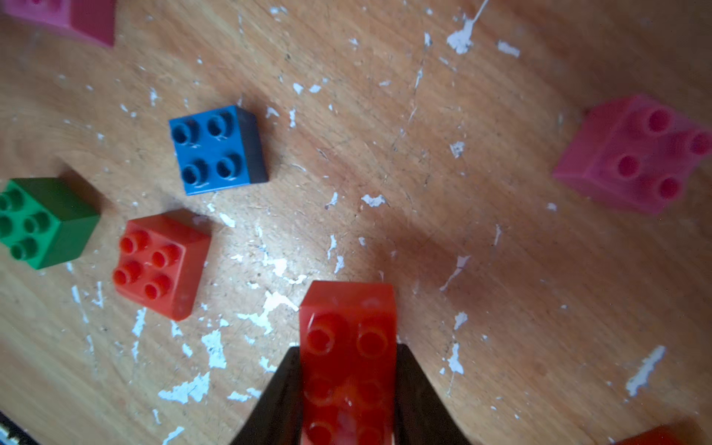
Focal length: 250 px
[request] Tell me the distance between the camera and the point at 495,107. [cm] Leave out the unit.
[reply] 11.2
[request] Checking: how far is the point at 235,108 from my camera right now in cm? Leave out the unit.
[reply] 10.6
[request] Which is more close to camera, the point at 382,143 or the point at 339,390?
[reply] point at 339,390
[request] Can you tell if the point at 581,58 is more than 6cm away from the camera? Return a boolean.
[reply] true
[request] How far do you reckon the point at 382,143 is from the point at 339,390 in cm? Leave out the unit.
[reply] 9.5
[request] What's the depth to the point at 213,30 in cm? Leave out the unit.
[reply] 12.0
